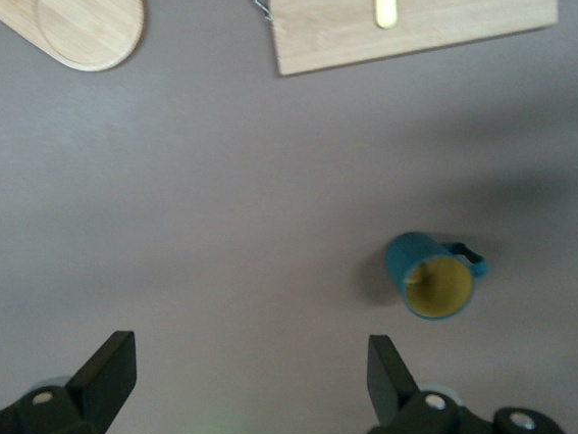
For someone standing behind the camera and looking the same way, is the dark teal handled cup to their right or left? right
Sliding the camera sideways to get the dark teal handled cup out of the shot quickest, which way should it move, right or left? left
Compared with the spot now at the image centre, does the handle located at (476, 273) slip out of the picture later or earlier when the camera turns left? earlier
